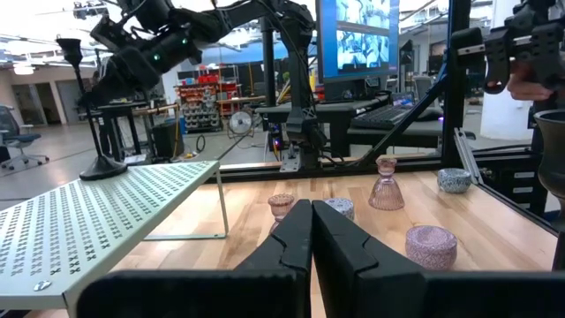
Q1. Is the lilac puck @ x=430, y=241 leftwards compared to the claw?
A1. no

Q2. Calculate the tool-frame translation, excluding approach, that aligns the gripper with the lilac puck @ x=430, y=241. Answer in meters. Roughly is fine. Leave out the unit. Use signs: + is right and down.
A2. (0.18, 0.17)

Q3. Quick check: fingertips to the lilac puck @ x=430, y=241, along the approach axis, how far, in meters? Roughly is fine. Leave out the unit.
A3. 0.22

